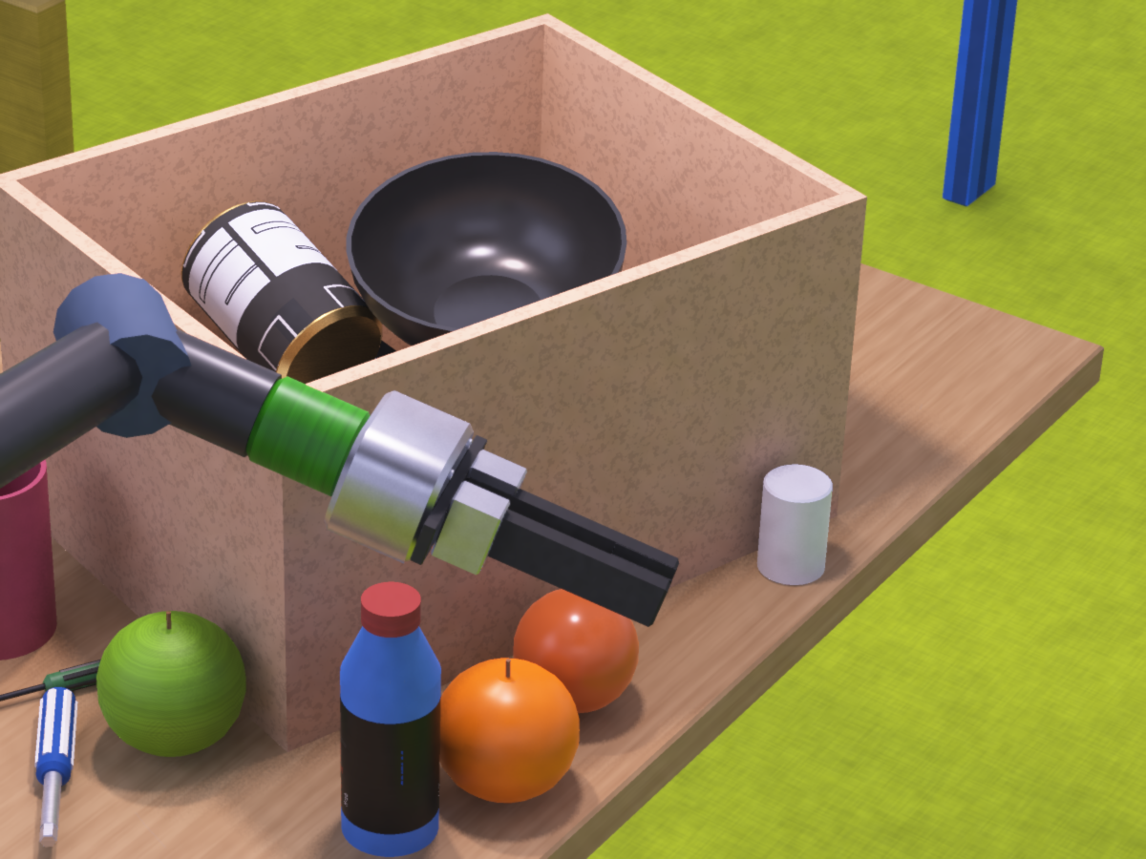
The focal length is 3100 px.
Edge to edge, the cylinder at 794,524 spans 0.04 metres.
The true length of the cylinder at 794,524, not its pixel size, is 0.07 metres.
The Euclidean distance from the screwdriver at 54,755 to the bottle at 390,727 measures 0.20 metres.
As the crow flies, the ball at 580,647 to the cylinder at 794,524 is 0.19 metres.
